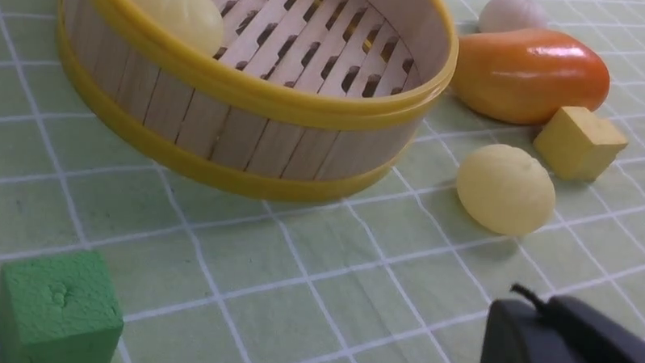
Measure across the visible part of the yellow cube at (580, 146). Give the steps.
True size ≈ 4.7 cm
Opposite edges: (550, 120), (606, 168)
Apparent size = √((606 − 550)² + (168 − 120)²) = 74 px
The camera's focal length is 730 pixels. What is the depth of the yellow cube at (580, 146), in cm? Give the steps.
Distance from the camera = focal length × true size / apparent size = 730 × 4.7 / 74 = 46.4 cm
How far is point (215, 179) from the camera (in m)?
0.36
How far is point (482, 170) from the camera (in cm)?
39.1
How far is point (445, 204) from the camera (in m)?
0.41
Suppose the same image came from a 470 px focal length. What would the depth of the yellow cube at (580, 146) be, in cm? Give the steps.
Distance from the camera = focal length × true size / apparent size = 470 × 4.7 / 74 = 29.9 cm
